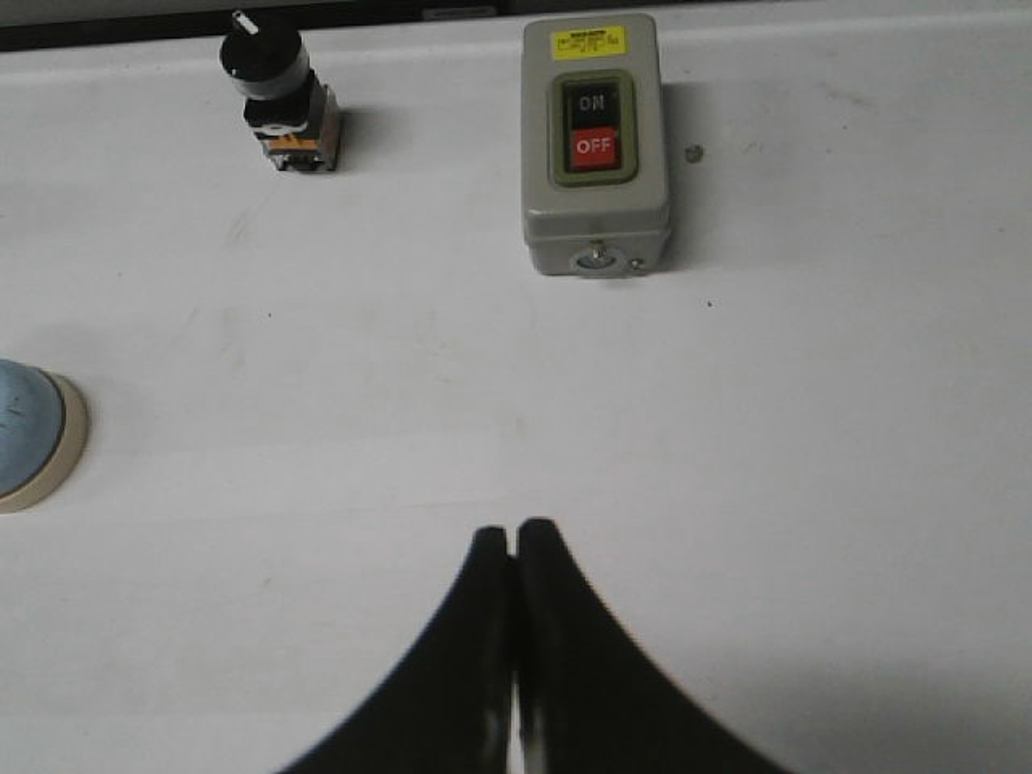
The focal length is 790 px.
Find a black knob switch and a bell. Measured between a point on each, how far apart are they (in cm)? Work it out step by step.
Black knob switch: pixel (282, 95), depth ≈ 33.7 cm
Bell: pixel (37, 436), depth ≈ 32.0 cm
Gap across the image ≈ 16.9 cm
Depth gap = 33.7 - 32.0 = 1.7 cm
Total distance = sqrt(gap across the image^2 + depth gap^2) = sqrt(16.9^2 + 1.7^2) = 17.0 cm
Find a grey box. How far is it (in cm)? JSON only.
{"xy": [592, 144], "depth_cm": 31.1}
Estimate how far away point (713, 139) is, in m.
0.37
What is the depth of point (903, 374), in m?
0.32
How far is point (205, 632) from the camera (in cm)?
30.5
